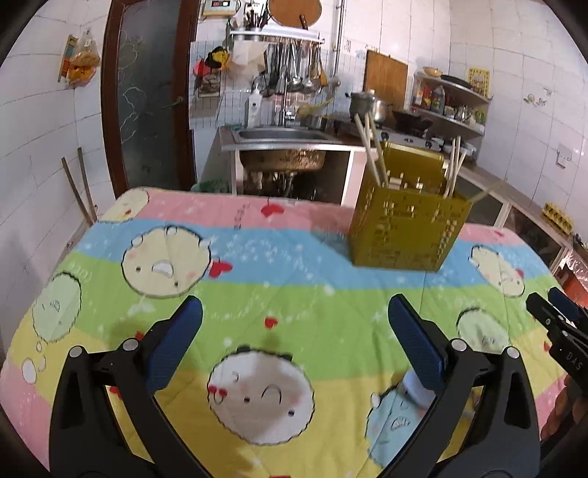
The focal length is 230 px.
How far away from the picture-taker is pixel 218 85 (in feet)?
3.24

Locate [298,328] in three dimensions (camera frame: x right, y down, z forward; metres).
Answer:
(0.005, 0.098, 0.224)

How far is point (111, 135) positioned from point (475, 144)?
9.545ft

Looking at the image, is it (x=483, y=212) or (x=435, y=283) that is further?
(x=483, y=212)

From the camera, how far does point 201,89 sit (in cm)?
97.5

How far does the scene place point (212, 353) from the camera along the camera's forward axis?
0.616ft

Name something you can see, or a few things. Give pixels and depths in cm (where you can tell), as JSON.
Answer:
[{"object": "cartoon-print tablecloth", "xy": [257, 294], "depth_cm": 25.5}, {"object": "sink", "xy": [283, 135]}, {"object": "yellow perforated utensil caddy", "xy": [408, 228], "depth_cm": 27.1}]

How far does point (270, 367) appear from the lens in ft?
0.61

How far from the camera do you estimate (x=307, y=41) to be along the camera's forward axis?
1075mm

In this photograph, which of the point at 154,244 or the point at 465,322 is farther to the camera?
the point at 154,244

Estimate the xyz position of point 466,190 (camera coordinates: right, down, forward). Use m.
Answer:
(1.213, -0.306, 1.244)

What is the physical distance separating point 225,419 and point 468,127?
219.0 centimetres

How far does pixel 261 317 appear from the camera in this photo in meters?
0.23

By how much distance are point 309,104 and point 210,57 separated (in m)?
0.72

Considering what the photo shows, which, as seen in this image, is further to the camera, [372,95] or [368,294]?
[372,95]

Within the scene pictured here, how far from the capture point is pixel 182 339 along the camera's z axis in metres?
0.08

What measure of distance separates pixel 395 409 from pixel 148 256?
355 mm

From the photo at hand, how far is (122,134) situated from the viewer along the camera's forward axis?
1.07 metres
